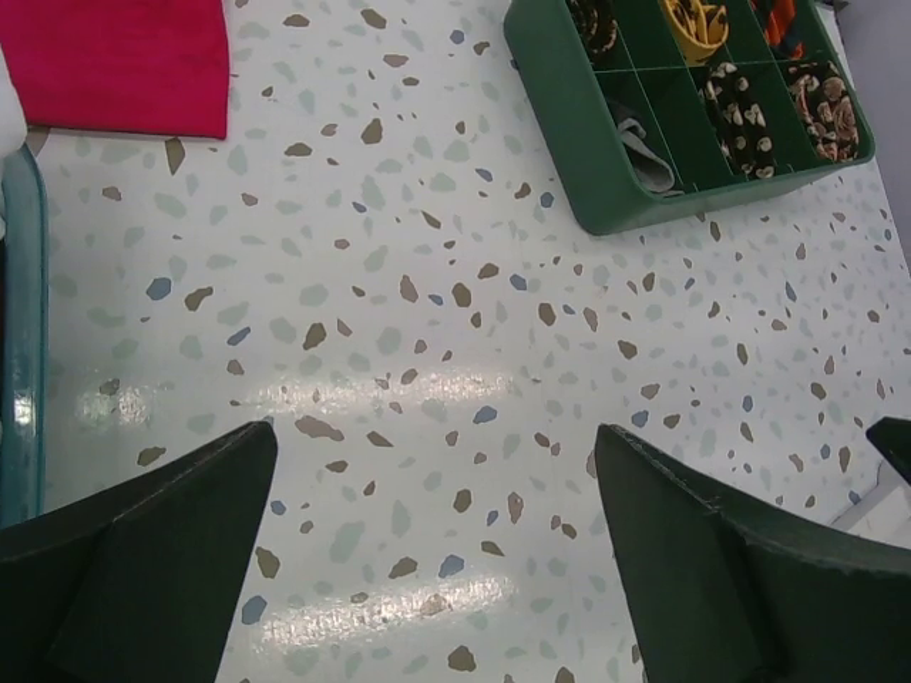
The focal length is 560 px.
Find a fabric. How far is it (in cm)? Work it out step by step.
Pixel: (817, 88)
Edges: (807, 64), (846, 159)
Size in the image = √((846 - 807)² + (159 - 64)²) = 103 px
Real size ≈ 9.7 cm
Distance = focal length × real size / size in the image = 560 × 9.7 / 103 = 52.7 cm
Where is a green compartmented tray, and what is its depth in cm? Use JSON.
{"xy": [644, 74], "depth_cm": 45.0}
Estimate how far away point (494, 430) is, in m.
0.394
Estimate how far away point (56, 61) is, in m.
0.332
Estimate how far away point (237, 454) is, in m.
0.122
